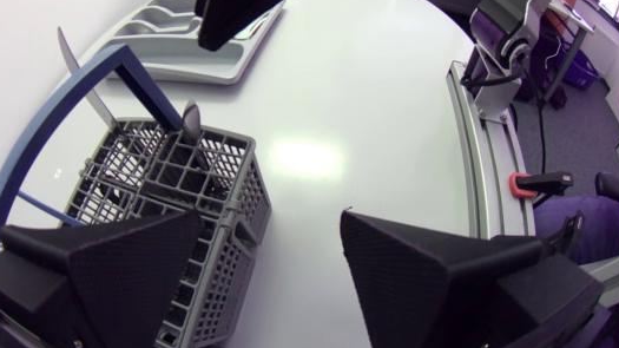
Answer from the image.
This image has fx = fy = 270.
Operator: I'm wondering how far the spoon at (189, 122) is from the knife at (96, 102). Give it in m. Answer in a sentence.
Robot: The Euclidean distance from the knife at (96, 102) to the spoon at (189, 122) measures 0.078 metres.
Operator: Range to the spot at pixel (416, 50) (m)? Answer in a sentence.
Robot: From the look of it, the spot at pixel (416, 50) is 0.421 metres from the camera.
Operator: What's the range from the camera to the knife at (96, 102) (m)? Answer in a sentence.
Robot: The image puts the knife at (96, 102) at a depth of 0.147 metres.
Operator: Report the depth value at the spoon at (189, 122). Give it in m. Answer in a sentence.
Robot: The spoon at (189, 122) is at a depth of 0.175 metres.
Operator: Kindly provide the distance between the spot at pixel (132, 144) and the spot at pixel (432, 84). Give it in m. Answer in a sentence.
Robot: The distance of the spot at pixel (132, 144) from the spot at pixel (432, 84) is about 0.412 metres.
